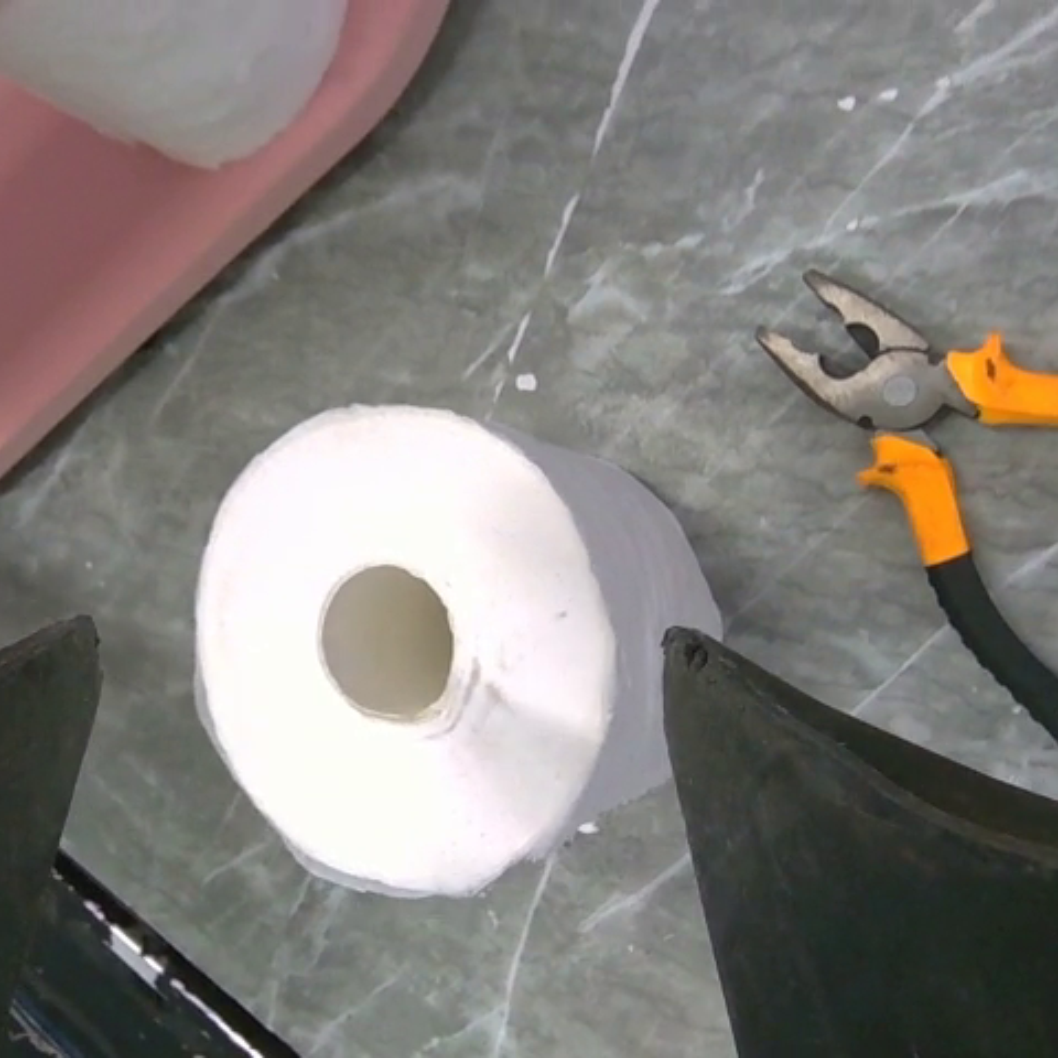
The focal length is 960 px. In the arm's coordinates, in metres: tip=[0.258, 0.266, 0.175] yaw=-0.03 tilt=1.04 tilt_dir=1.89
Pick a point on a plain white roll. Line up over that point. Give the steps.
Plain white roll: at (452, 578)
Spot straight below the gripper: (532, 632)
Offset right in the picture ≈ -0.018 m
Offset up in the picture ≈ 0.011 m
Picture right, in the arm's axes = (cos(yaw), sin(yaw)) = (cos(-0.03), sin(-0.03)) = (1.000, -0.030)
Picture up, in the arm's axes = (-sin(yaw), cos(yaw)) = (0.030, 1.000)
Move = offset right · picture right + offset up · picture up = -0.018 · (1.000, -0.030) + 0.011 · (0.030, 1.000) = (-0.018, 0.012) m
Goal = tip + move = (0.258, 0.266) + (-0.018, 0.012) = (0.240, 0.278) m
Distance to move = √((-0.018)² + 0.012²) = 0.022 m
Lined up before the move (within 0.02 m)? 0.022 ≥ 0.02, so no
